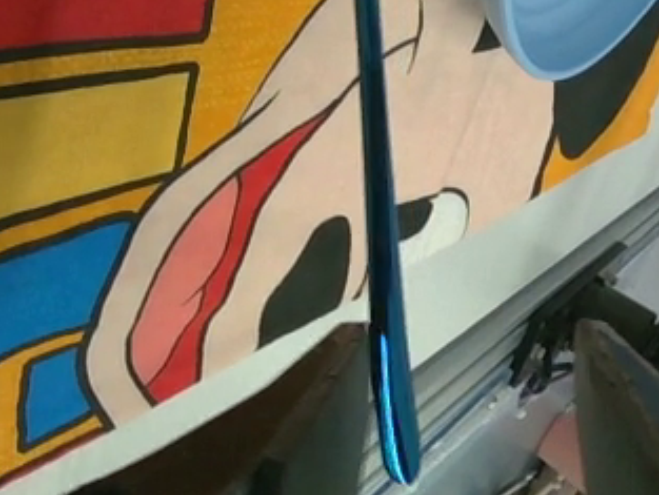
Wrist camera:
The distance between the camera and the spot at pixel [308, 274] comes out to 0.258 m.
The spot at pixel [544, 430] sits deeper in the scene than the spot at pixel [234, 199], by 0.680 m.
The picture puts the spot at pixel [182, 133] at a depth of 0.179 m.
